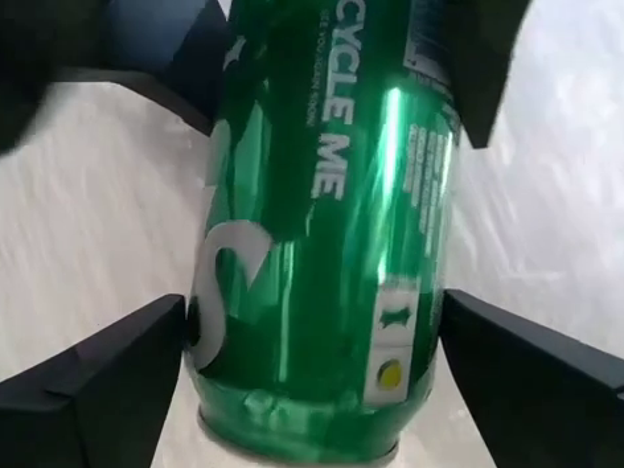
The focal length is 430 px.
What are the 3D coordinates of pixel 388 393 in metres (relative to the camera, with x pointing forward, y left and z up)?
(0.086, -0.015, -0.032)

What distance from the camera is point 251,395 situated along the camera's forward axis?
0.08m

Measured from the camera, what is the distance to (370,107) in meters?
0.08

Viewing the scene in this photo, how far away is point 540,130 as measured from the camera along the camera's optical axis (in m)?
0.15

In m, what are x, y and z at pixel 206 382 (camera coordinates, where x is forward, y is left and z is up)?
(0.087, 0.022, -0.031)

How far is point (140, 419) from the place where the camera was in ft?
0.25

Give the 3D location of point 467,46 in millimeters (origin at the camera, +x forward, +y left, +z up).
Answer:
(92, -32, 39)

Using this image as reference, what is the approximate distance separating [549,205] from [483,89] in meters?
0.07

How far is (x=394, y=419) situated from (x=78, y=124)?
0.531 ft

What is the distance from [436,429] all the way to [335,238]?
0.10m

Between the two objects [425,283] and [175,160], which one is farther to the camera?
[175,160]

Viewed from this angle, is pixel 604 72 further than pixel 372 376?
Yes

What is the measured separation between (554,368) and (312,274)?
0.138 ft

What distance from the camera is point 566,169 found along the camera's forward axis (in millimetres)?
147

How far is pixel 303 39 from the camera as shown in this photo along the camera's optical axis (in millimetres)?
85

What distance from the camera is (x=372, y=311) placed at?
0.08 m

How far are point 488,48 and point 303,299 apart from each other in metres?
0.06

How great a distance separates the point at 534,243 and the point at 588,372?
0.09 m

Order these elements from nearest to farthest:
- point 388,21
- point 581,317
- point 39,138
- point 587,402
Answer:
point 587,402, point 388,21, point 581,317, point 39,138

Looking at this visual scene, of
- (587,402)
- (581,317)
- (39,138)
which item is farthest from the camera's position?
(39,138)

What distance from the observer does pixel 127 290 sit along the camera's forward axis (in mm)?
161

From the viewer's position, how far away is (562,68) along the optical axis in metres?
0.15

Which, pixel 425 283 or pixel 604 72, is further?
pixel 604 72
